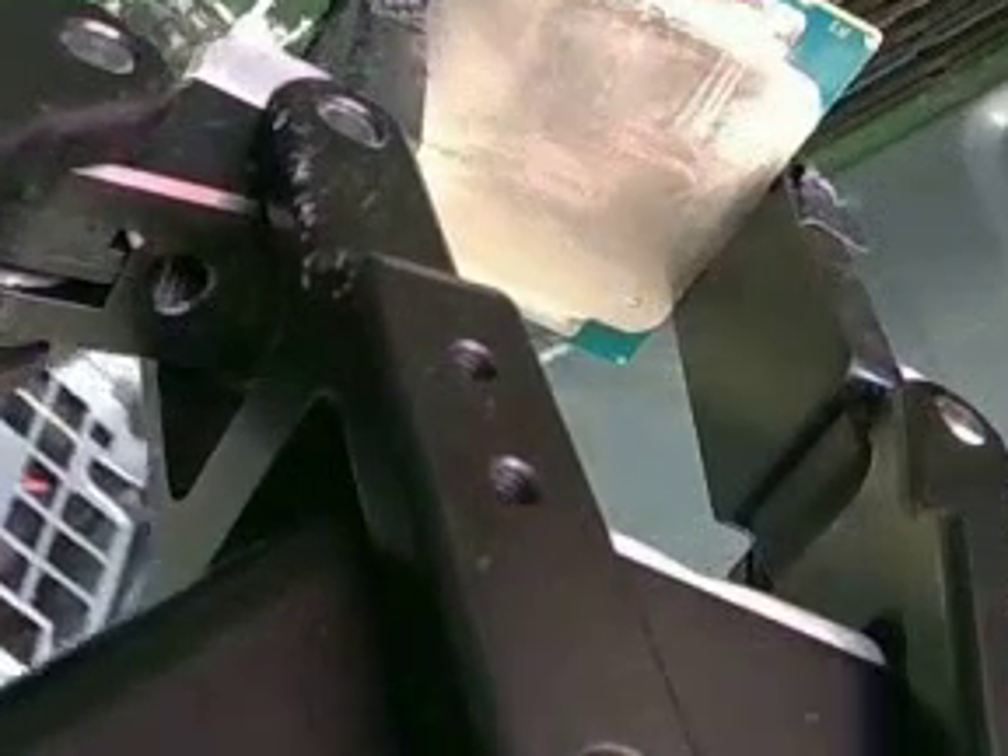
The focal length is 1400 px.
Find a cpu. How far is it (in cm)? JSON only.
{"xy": [607, 110], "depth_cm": 14.5}
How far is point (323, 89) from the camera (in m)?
0.12
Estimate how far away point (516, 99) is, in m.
0.14
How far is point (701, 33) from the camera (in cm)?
13.9
